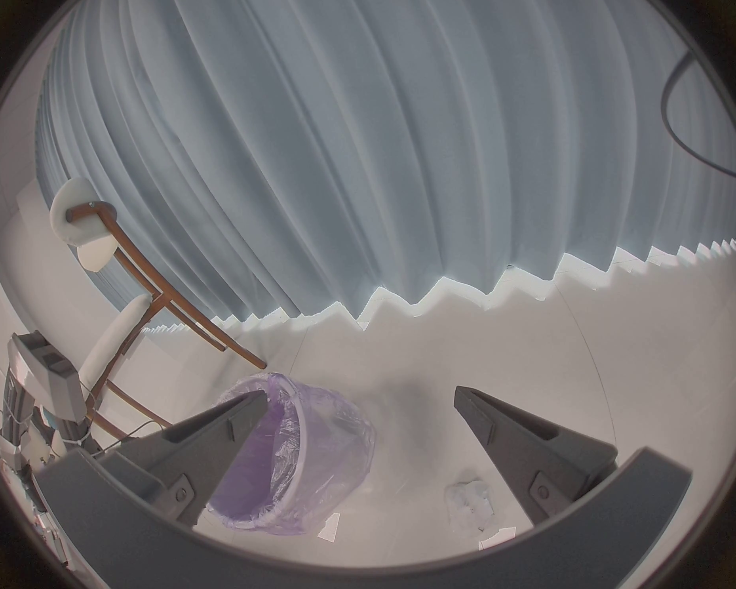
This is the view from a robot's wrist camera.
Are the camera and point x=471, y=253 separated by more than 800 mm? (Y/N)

N

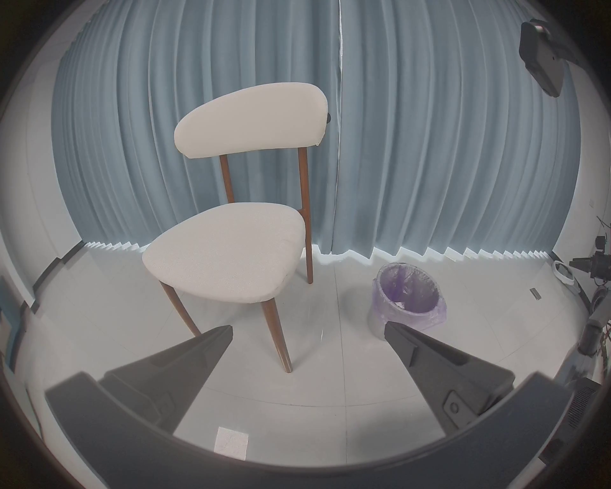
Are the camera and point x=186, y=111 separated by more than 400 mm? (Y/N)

Y

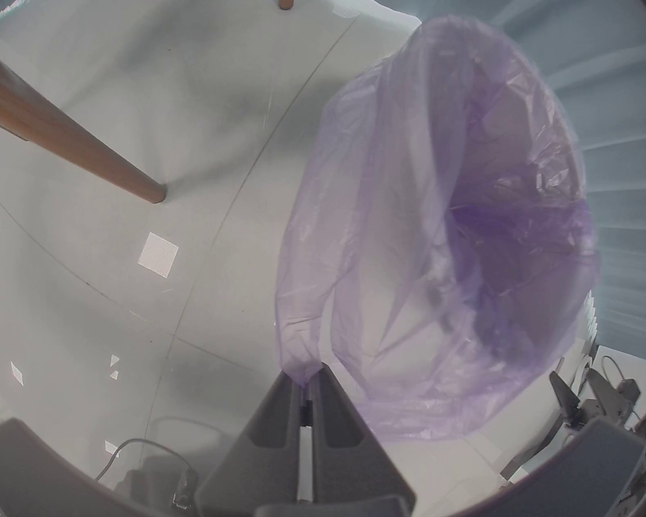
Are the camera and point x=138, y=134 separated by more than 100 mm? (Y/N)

Y

